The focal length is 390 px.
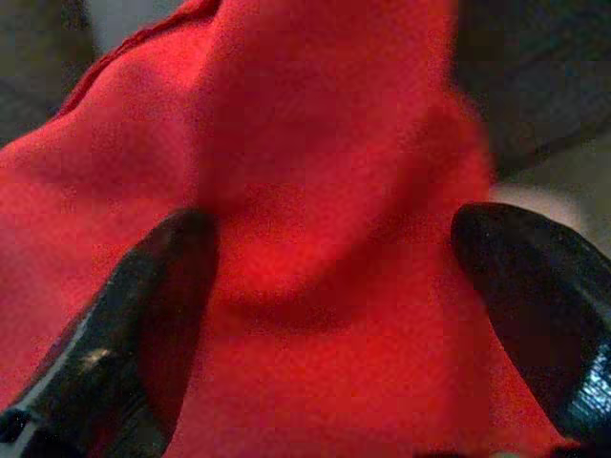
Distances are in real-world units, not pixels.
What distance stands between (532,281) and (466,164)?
0.123ft

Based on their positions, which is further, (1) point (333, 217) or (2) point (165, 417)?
(1) point (333, 217)

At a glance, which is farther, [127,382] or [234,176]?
[234,176]

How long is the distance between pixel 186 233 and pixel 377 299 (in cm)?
5.1

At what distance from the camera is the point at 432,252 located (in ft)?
0.34

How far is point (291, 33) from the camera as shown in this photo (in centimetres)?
7.8

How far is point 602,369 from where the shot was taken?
0.190 feet

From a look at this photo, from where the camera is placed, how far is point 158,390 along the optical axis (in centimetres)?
6.5

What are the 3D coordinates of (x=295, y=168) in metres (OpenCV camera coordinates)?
(-0.002, -0.014, 0.093)

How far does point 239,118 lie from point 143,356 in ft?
0.18

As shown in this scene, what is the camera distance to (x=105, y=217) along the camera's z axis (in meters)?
0.10

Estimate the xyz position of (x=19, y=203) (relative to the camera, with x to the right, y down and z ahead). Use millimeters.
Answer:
(-78, -6, 104)

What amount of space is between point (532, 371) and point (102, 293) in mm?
82

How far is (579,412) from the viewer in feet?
0.20

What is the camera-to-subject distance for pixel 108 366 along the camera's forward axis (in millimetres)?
56

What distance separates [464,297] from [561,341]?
0.112ft

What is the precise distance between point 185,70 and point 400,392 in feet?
0.30

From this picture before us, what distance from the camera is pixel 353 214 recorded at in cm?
9.3

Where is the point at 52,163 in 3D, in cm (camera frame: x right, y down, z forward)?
(-6.8, -1.6, 10.2)

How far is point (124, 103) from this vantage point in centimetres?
9.5

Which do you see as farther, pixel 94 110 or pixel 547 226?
pixel 94 110
